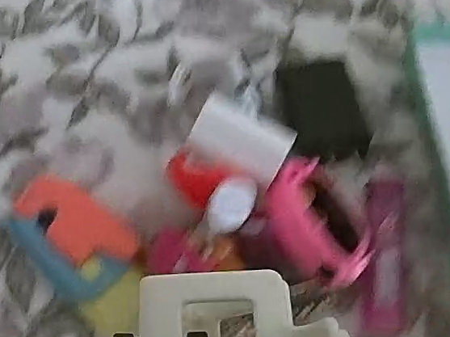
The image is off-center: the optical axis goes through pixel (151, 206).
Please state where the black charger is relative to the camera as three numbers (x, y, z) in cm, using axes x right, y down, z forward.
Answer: 8.7, -5.6, 24.0
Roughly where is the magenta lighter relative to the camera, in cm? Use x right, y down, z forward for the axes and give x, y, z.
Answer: 11.0, 2.1, 21.5
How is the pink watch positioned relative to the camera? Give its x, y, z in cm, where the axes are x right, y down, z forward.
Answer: 6.6, 0.7, 19.7
